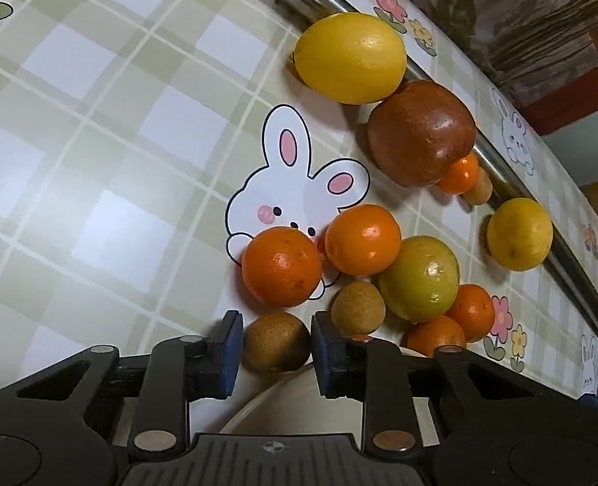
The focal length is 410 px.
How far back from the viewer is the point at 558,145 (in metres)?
0.949

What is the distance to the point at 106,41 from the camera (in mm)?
158

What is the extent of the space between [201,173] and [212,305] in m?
0.059

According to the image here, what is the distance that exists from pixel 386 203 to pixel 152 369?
18.5cm

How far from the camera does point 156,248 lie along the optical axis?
158mm

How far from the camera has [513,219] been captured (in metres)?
0.268

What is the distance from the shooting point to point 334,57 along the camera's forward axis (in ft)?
0.622

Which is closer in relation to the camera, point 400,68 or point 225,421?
point 225,421

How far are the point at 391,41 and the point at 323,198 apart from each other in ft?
0.307

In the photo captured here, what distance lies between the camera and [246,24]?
0.206m

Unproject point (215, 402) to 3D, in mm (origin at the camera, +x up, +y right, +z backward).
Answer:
(-67, -34, -158)

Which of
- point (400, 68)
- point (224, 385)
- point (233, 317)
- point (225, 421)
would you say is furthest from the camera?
point (400, 68)

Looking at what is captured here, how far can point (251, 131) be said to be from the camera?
0.638 ft

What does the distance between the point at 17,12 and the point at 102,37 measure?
4.8cm

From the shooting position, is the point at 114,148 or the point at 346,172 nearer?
the point at 114,148

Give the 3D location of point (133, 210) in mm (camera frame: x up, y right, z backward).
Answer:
(13, -68, -155)

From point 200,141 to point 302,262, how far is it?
0.240 feet

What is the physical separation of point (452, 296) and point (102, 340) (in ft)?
0.567

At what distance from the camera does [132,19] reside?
0.167 meters

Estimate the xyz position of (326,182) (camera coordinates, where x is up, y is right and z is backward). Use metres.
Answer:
(0.033, 0.015, -0.217)

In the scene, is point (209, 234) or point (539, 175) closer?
point (209, 234)

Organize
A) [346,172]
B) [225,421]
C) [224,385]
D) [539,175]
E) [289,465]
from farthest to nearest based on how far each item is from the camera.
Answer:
[539,175]
[346,172]
[225,421]
[224,385]
[289,465]

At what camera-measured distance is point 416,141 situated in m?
0.205
